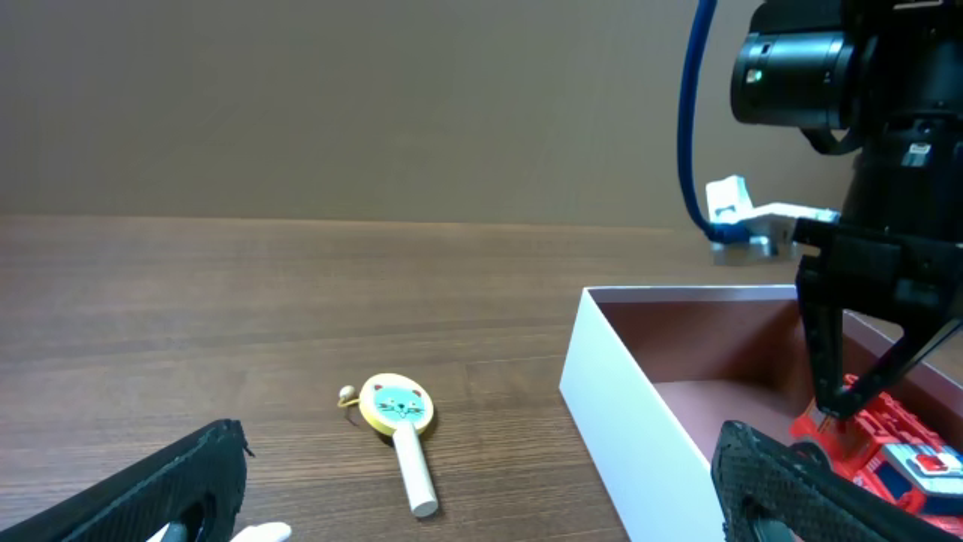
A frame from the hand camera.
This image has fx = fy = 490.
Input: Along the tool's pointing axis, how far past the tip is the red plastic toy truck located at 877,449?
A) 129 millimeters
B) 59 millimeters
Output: A
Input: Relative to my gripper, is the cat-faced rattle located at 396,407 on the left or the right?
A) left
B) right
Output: A
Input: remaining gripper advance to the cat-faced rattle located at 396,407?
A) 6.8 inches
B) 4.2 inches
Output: A
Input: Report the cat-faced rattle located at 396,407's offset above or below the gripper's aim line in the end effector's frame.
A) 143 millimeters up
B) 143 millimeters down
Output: B
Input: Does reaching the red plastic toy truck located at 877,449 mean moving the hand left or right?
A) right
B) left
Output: A
